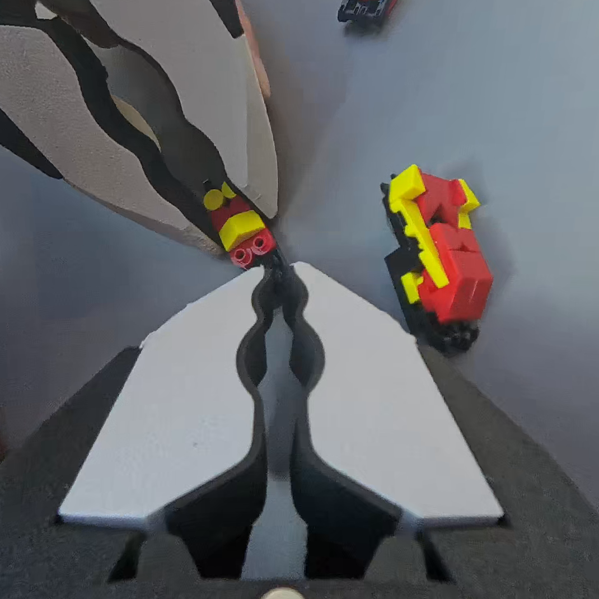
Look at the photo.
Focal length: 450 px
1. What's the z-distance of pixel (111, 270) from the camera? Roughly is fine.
184 mm.
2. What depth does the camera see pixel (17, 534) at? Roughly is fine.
58 mm.
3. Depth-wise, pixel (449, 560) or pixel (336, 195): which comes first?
Pixel (449, 560).
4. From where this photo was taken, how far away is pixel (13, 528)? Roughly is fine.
59 mm.
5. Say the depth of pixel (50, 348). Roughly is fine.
187 mm.
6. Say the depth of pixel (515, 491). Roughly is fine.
68 mm.
